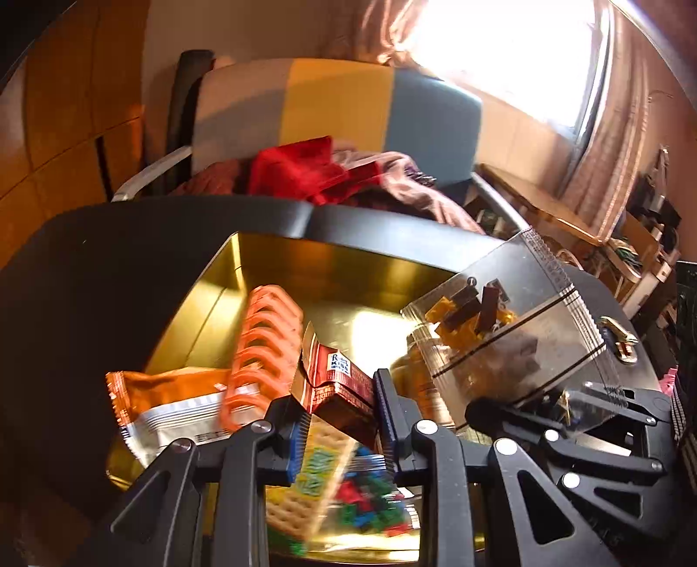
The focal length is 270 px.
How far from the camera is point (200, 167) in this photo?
86.3 cm

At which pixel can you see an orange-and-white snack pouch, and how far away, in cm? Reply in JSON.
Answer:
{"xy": [174, 406], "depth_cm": 12.4}

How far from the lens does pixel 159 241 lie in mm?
352

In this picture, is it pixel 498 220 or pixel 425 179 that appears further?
pixel 498 220

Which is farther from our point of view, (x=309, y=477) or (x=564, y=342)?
(x=309, y=477)

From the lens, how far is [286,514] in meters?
0.115

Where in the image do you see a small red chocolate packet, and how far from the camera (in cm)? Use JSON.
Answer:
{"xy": [335, 380], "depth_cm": 9.7}

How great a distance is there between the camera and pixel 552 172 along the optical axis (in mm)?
1082

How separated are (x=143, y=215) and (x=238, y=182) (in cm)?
34.1

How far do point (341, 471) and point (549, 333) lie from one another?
13.5 centimetres

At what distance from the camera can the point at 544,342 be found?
0.329 ft

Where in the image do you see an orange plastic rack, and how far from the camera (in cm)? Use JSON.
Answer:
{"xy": [261, 349], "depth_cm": 16.8}

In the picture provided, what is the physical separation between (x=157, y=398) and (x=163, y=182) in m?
1.235

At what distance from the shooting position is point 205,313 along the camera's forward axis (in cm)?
24.2

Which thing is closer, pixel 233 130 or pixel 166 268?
pixel 166 268

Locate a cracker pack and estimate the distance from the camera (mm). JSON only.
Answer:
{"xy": [313, 480], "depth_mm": 130}

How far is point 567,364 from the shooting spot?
9.2cm

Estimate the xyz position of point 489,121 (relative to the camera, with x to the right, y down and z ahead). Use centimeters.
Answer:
(74.1, -92.5, 96.4)

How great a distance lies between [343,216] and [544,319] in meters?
0.400

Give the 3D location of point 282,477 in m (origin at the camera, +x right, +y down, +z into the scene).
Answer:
(-0.017, 0.050, 0.065)

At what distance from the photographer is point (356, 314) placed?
0.292 m

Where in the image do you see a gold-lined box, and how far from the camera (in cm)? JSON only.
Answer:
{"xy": [279, 257], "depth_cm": 29.6}
